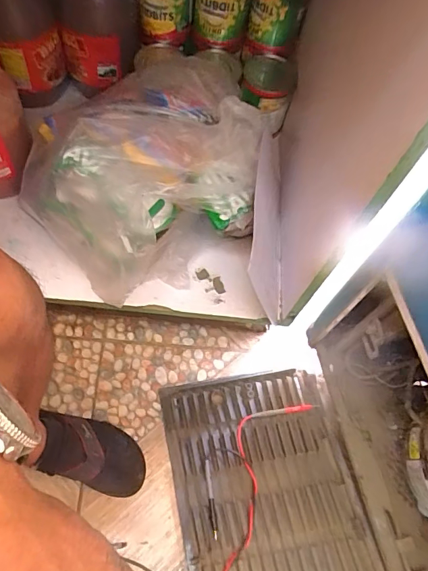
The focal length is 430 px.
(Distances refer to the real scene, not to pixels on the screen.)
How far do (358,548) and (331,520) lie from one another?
0.160 ft

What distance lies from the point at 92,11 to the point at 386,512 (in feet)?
3.194

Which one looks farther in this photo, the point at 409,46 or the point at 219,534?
the point at 409,46

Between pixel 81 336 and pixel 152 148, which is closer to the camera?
pixel 152 148

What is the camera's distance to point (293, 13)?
79.8 cm

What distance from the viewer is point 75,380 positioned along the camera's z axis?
2.426ft

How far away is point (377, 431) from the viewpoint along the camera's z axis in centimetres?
66.2

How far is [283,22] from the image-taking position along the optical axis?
0.809 m

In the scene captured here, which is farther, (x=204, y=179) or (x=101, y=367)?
(x=101, y=367)

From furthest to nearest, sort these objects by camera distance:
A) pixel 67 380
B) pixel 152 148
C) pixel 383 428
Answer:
1. pixel 67 380
2. pixel 383 428
3. pixel 152 148

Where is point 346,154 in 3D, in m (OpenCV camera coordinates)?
(0.261, -0.257, 0.918)

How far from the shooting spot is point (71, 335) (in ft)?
2.549

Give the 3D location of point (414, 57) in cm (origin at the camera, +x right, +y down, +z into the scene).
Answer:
(33.0, -37.6, 79.0)

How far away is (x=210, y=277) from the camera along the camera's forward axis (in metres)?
0.744

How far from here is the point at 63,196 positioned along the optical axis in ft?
1.941

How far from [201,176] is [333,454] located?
48.5 centimetres

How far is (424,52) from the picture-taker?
79.8cm

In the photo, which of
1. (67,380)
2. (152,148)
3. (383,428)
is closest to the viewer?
(152,148)

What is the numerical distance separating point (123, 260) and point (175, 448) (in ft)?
1.087

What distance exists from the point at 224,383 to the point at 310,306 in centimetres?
26.5

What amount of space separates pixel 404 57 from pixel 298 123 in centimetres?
19.4

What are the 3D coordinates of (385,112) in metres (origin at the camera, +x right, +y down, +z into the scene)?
(0.311, -0.314, 0.858)

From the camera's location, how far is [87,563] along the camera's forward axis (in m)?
0.171
